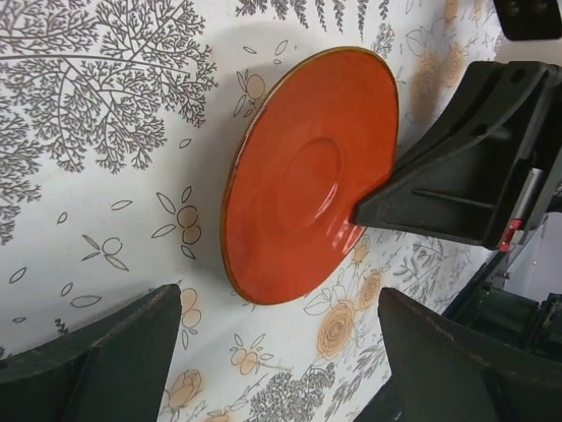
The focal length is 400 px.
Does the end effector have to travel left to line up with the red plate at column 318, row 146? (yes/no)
no
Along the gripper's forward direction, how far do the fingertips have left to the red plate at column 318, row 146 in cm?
around 6.6 centimetres
